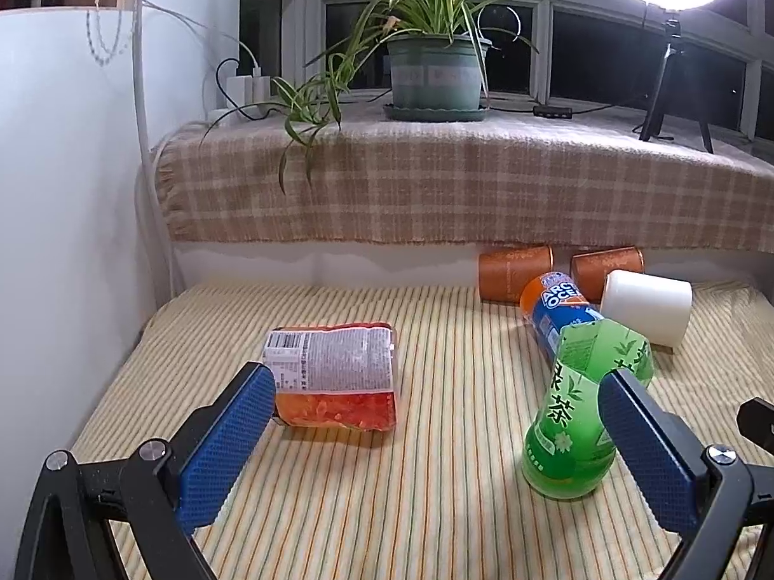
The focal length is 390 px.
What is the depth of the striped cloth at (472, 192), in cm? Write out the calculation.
True size ≈ 14.0 cm
Opposite edges: (471, 242), (474, 123)
Size in the image = √((474 − 471)² + (242 − 123)²) = 119 px
Depth = focal length × true size ÷ size in the image = 390 × 14.0 ÷ 119 = 45.9 cm
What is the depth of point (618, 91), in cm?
109.0
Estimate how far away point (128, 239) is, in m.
0.396
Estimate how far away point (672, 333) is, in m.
0.351
